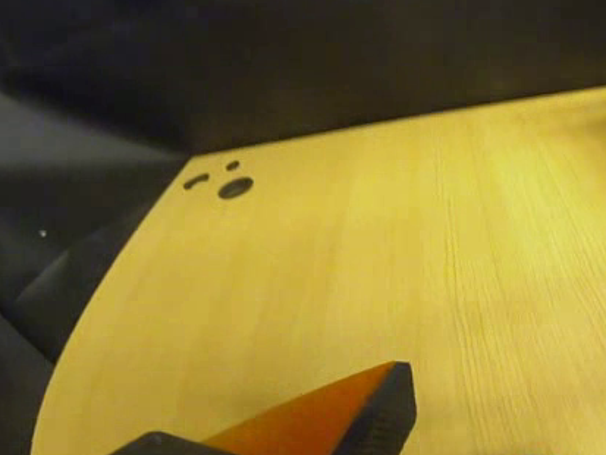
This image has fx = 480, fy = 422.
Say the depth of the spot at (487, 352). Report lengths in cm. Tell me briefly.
It's 30.1 centimetres away.

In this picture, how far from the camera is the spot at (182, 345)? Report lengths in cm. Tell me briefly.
42.3 centimetres, roughly.

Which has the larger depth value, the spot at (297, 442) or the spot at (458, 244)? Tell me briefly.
The spot at (458, 244) sits farther back.

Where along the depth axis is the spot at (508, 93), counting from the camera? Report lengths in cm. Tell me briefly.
55.3 centimetres from the camera.

